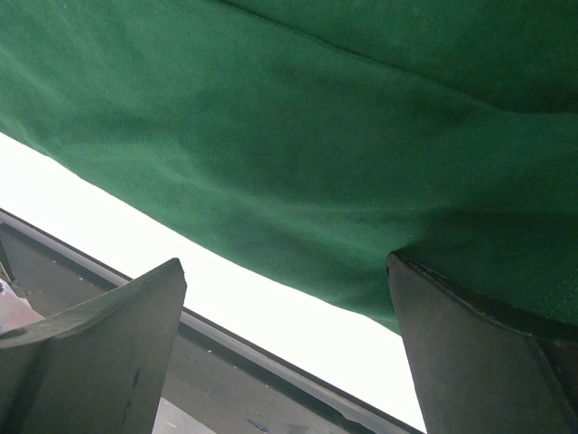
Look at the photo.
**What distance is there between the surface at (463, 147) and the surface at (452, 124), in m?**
0.009 metres

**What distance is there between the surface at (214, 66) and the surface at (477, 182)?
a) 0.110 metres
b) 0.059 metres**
a

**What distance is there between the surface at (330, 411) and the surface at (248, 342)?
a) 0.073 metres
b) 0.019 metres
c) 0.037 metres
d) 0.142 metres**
a

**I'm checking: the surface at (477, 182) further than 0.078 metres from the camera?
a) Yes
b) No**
a

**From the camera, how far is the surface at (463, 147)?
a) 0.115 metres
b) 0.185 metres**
a

